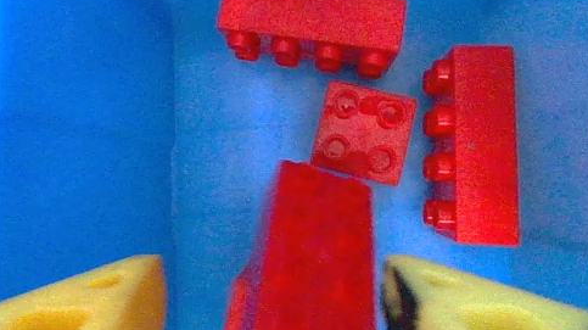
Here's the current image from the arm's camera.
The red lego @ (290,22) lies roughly 9 centimeters from the fingertips.
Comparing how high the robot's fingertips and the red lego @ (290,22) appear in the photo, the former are lower.
